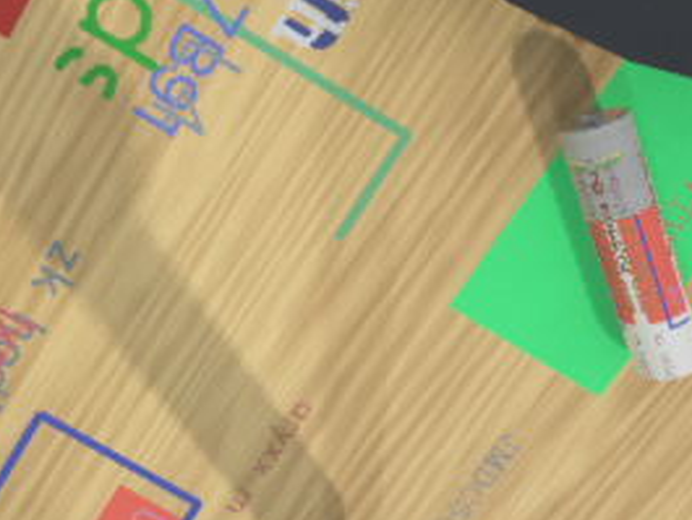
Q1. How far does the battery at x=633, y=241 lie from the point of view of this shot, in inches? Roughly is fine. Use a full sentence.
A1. Seen from the camera, the battery at x=633, y=241 lies at a depth of 6 in.

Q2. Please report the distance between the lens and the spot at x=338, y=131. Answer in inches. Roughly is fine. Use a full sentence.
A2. The estimated depth of the spot at x=338, y=131 from the camera is 6 in.

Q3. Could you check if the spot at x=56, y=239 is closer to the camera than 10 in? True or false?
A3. true

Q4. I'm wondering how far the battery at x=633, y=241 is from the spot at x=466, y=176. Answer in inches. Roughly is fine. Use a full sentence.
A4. Between the spot at x=466, y=176 and the battery at x=633, y=241, the distance is 1 in.

